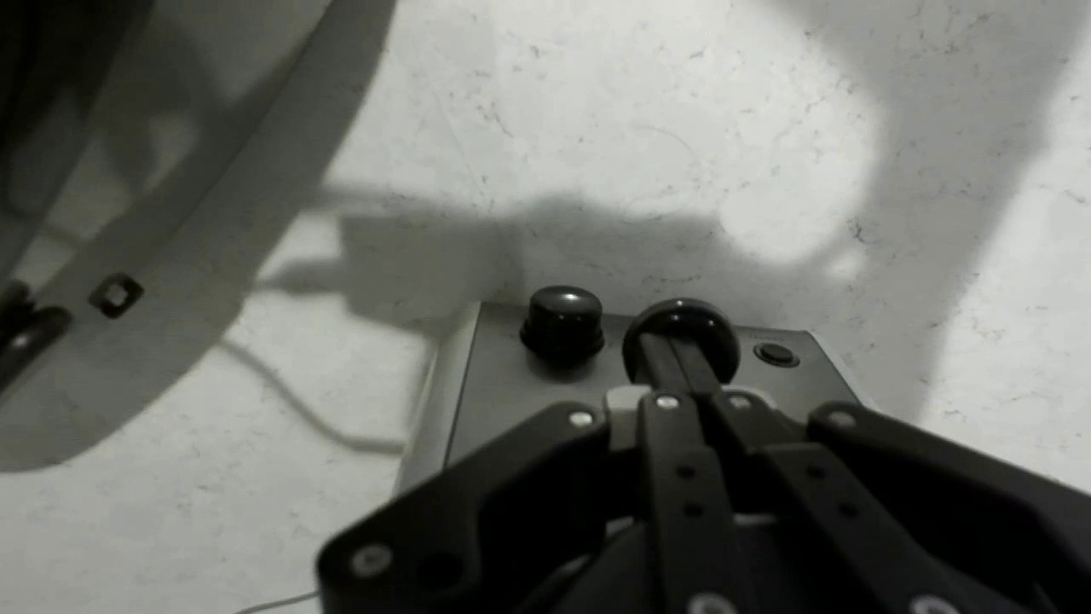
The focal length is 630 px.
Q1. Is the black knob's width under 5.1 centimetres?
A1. Yes.

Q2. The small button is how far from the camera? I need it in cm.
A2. About 22.3 centimetres.

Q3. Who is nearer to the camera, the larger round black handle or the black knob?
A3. The larger round black handle, by the look of it.

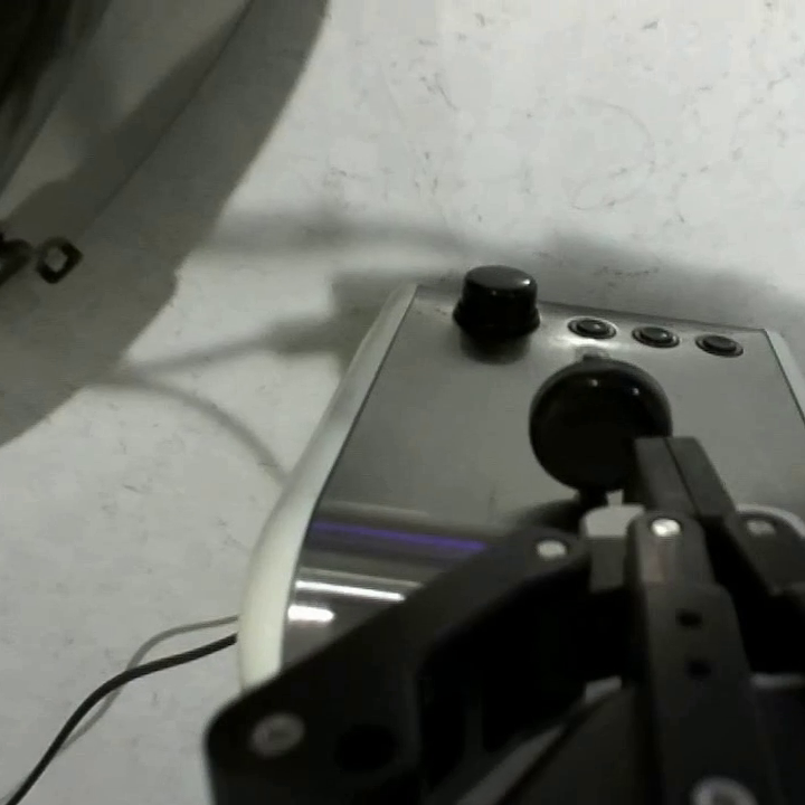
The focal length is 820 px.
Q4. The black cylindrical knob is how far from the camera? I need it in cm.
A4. About 26.7 centimetres.

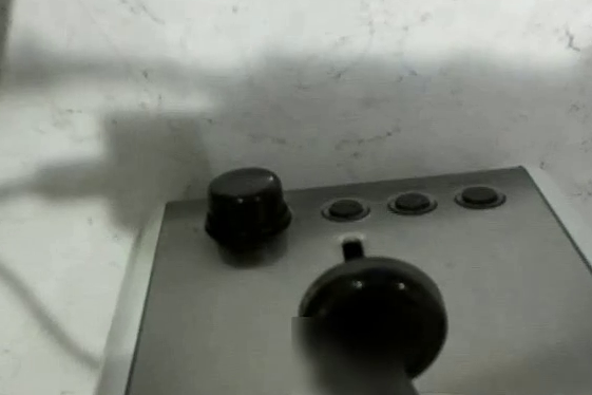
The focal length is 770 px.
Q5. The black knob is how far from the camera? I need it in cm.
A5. About 25.0 centimetres.

